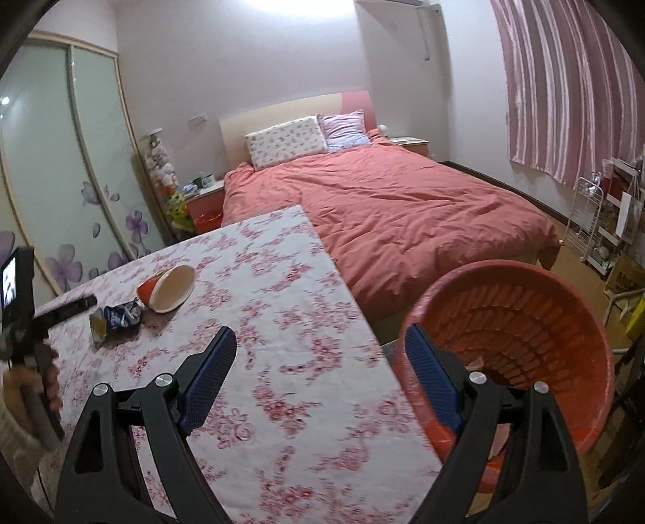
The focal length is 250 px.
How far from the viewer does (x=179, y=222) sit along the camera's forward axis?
207.0 cm

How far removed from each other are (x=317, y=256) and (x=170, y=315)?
221 millimetres

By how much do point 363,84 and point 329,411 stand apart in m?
2.686

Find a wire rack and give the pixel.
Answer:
(583, 213)

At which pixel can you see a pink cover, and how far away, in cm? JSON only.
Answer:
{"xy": [395, 210], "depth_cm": 97.4}

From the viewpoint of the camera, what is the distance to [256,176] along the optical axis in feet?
5.799

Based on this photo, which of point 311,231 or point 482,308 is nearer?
point 482,308

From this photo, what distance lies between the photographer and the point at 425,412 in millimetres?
156

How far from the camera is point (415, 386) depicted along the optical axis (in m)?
0.176

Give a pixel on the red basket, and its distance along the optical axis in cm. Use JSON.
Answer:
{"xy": [524, 322], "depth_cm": 27.3}

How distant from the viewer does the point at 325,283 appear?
293 millimetres

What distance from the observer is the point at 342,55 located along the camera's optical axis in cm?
179.4

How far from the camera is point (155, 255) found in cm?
45.1

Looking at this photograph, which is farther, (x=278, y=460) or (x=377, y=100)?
(x=377, y=100)

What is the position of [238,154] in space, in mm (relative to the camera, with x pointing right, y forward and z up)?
(-761, 2023, 981)

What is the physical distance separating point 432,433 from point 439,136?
3.191 m

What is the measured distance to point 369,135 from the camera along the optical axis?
2146 mm

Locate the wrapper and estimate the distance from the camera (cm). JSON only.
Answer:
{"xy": [115, 318], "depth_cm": 25.6}

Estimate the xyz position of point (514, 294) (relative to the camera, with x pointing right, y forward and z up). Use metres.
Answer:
(0.271, 0.272, -0.045)

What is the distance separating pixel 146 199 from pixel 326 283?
239.6cm
